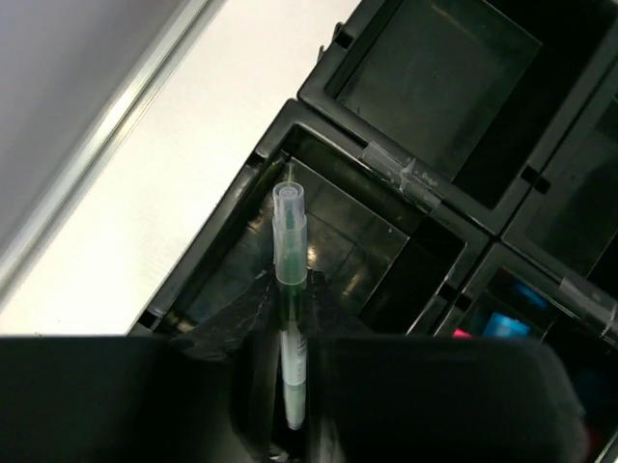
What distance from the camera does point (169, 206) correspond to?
25.3 centimetres

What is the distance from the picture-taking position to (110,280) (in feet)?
0.824

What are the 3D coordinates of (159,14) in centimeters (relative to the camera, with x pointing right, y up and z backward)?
(-10.7, 15.8, -27.0)

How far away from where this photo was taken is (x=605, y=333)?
0.189 metres

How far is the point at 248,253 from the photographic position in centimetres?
25.2

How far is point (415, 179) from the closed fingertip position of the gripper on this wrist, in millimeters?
79

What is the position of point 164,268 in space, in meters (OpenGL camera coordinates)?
(-0.097, -0.023, -0.253)

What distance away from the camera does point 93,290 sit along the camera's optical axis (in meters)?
0.250

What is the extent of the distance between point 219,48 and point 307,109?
4.67 inches

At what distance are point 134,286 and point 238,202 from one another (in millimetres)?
122

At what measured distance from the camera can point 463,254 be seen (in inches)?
7.25

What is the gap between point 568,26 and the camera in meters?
0.231

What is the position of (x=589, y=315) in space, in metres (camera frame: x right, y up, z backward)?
(0.141, -0.041, -0.189)

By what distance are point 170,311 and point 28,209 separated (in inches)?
6.46

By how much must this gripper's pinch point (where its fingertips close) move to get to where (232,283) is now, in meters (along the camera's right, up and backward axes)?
(-0.045, -0.015, -0.103)

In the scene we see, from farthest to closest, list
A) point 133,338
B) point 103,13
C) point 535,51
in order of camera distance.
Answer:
point 535,51
point 103,13
point 133,338

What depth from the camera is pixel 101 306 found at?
0.251 m

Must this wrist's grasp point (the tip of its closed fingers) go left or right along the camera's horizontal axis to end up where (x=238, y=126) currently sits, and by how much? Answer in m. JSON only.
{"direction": "left", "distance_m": 0.041}

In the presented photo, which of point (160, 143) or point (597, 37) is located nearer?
point (597, 37)

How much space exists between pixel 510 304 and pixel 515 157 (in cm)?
11.2

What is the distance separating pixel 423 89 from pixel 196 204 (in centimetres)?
17.4

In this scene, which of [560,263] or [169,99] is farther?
[169,99]

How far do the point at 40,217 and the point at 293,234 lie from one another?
23.0 centimetres

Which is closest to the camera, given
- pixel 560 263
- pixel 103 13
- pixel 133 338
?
pixel 133 338

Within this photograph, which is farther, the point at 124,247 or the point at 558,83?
the point at 124,247

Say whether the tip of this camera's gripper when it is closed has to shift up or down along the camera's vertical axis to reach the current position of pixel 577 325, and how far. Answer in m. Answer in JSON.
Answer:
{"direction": "down", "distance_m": 0.030}

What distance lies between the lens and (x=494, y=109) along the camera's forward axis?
262 mm
